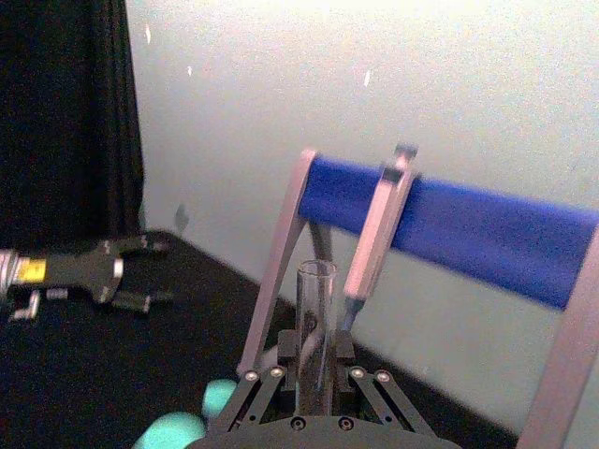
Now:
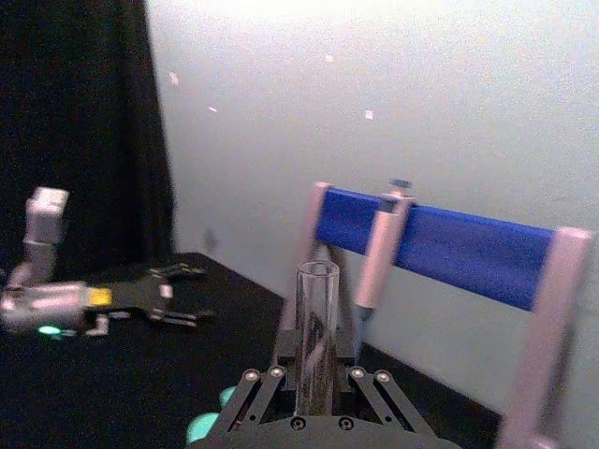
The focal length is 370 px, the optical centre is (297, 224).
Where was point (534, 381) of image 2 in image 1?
[562, 396]
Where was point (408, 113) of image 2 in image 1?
[413, 77]
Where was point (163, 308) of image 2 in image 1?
[110, 288]
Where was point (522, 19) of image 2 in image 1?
out of view
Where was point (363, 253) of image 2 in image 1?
[355, 232]
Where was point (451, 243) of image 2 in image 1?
[464, 225]
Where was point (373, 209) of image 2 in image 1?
[371, 181]
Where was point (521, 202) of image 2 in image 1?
[540, 184]
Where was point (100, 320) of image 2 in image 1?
[34, 300]
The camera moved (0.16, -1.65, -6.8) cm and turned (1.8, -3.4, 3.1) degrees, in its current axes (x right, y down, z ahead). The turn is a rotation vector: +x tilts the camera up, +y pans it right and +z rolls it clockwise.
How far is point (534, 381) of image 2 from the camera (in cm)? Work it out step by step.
Match in image 1: (562, 396)
Lens distortion: small
Corrected for the turn = (562, 396) rotated by (-1.8, 3.4, -3.1) degrees = (611, 403)
Disparity in x = 611 − 534 = 77 px
Pixels from centre = 611 − 297 = 314 px
Depth = (focal length × move right − pixels from centre × move ahead) / disparity = (370 × 0.16 − 314 × (-6.8)) / 77 = (59.2 − (-2135.2)) / 77 = 2194.4 / 77 = 28.5 cm
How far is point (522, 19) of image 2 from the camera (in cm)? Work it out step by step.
Match in image 1: out of view, so can't triangulate
Estimated depth ≈ 36.8 cm
